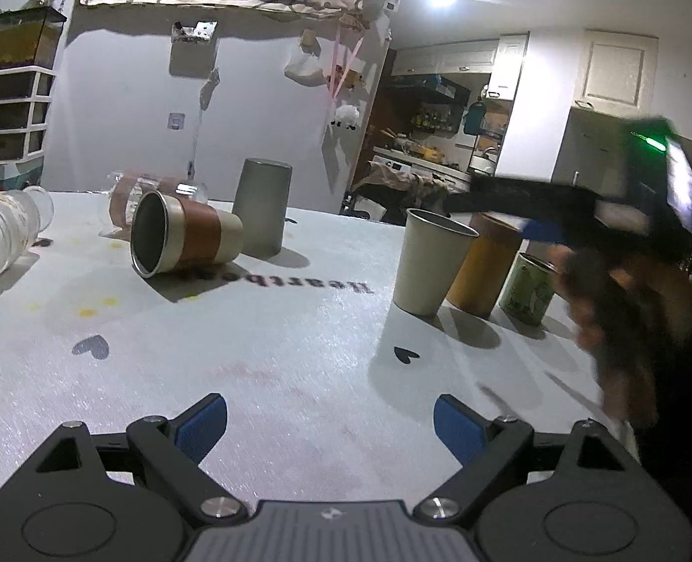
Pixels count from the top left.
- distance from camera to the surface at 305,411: 21.1 cm
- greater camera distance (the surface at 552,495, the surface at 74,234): The surface at 74,234
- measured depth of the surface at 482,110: 259.6 cm
